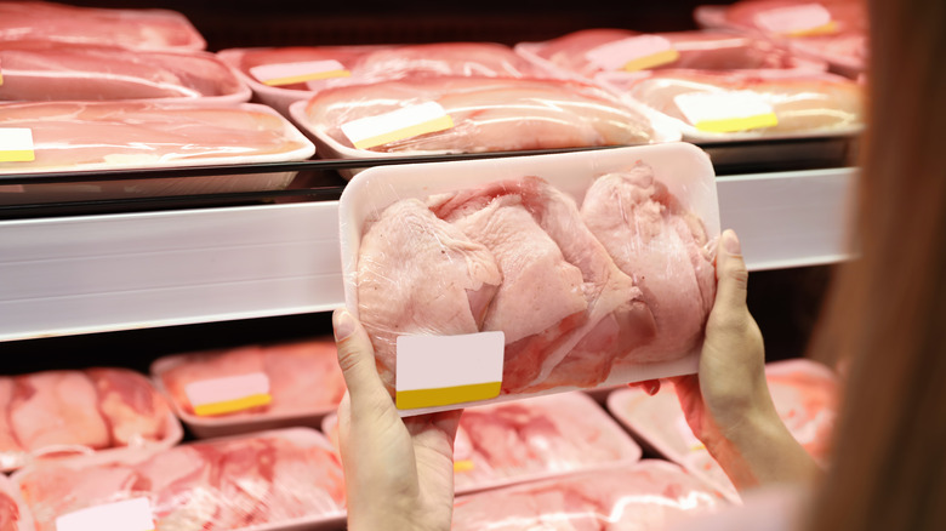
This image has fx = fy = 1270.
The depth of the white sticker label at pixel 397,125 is 96 cm.
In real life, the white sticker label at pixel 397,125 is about 8 cm long.
